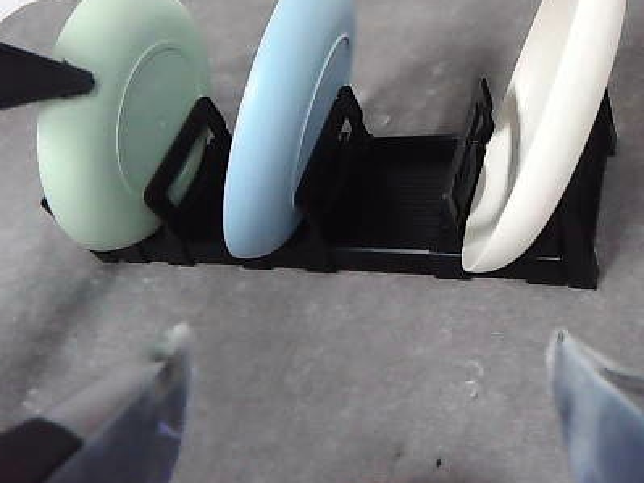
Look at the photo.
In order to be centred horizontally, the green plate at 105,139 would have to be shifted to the right.
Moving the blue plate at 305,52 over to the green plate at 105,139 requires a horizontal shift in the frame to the left.
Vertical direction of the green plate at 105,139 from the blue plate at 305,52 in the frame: down
